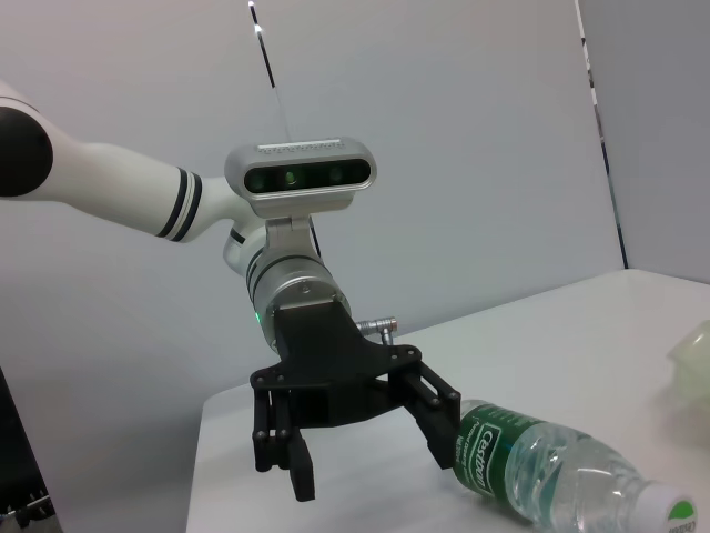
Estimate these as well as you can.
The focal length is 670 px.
### depth from camera for the bottle @ (544, 468)
39.3 centimetres.

### I want to know how far the spot at (640, 153) is from the camera.
83.8 centimetres.

### Depth to the spot at (477, 241), please.
90.8 centimetres.

### So how far away from us is the spot at (64, 420) in this picture?
84.3 centimetres.

### the spot at (497, 503) further than 70 centimetres from cam
Return a boolean.
False

### depth of the spot at (489, 278)
91.9 centimetres.

### If I'm looking through this camera, how far away is the spot at (526, 61)?
87.7 centimetres.

